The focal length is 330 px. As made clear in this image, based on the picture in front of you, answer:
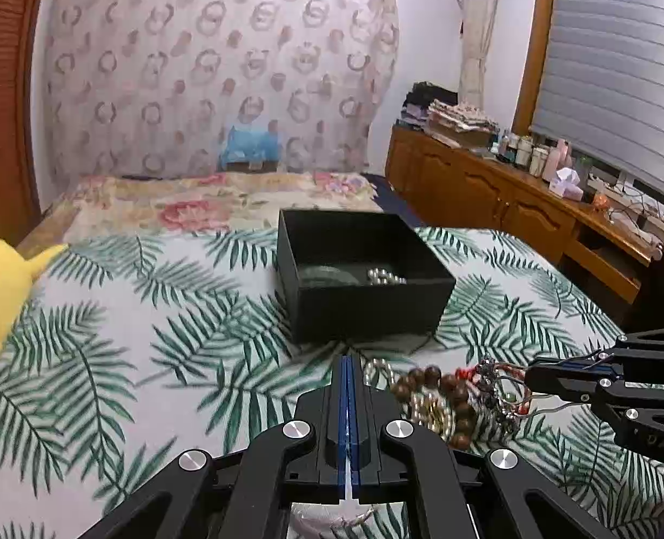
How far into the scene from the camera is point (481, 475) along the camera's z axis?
0.064 metres

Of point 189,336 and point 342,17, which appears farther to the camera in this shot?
point 342,17

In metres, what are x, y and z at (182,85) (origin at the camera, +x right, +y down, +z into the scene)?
(-0.893, -1.095, 1.615)

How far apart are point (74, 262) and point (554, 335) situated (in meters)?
0.533

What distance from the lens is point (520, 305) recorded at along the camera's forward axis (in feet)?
1.103

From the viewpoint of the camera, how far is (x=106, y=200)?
3.435 feet

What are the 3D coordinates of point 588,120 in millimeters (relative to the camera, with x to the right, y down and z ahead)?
(1353, -818, 1246)

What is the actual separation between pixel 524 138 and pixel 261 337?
195.5 cm

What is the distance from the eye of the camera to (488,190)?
146.9cm

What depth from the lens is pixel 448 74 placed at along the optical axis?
2.020m

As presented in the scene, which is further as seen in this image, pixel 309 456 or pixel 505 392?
pixel 505 392

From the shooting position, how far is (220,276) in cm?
30.8

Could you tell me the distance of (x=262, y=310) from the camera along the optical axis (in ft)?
0.912

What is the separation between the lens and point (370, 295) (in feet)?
0.778

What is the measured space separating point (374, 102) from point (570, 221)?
1497 mm

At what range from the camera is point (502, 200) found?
4.571ft

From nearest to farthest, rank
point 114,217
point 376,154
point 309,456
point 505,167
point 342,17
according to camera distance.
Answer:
point 309,456
point 114,217
point 505,167
point 342,17
point 376,154

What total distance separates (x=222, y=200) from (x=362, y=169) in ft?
4.230

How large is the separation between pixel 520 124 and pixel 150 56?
7.334 ft

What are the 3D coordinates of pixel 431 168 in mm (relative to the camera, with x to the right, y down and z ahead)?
(593, -611, 1866)

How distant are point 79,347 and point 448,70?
2.576m

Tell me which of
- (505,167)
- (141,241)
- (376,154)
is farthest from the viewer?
(376,154)

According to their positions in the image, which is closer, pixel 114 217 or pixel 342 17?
pixel 114 217
